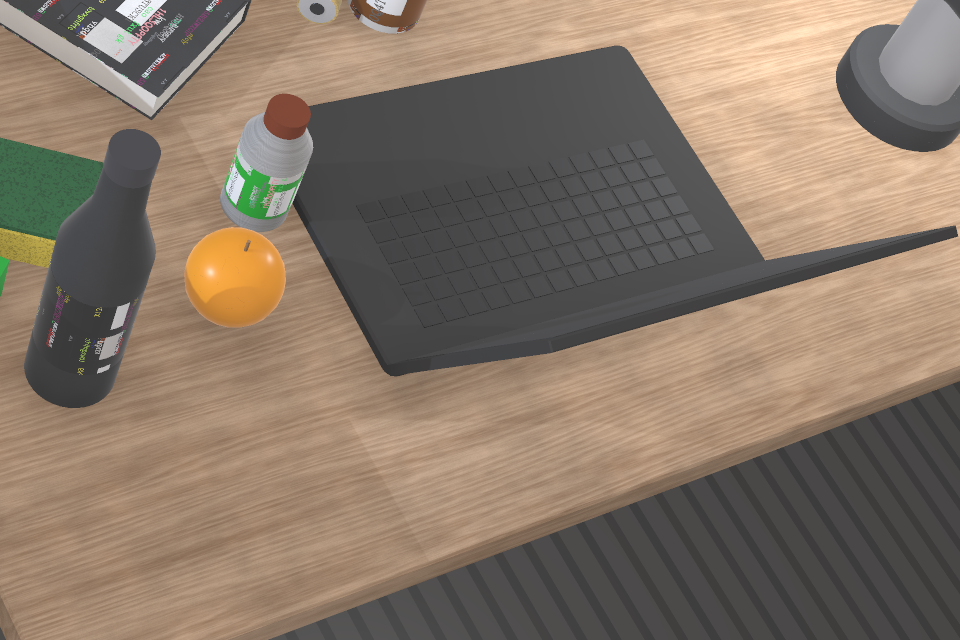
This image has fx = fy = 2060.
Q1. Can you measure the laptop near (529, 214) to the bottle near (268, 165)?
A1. 0.23m

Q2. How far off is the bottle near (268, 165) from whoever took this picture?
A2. 1.41m

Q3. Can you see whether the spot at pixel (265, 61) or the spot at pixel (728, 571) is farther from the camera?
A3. the spot at pixel (728, 571)

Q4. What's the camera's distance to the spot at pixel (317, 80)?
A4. 1.57m

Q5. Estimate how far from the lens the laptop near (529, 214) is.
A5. 1.54m

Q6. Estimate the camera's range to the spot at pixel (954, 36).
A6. 1.66m

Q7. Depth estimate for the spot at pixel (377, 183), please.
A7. 1.51m

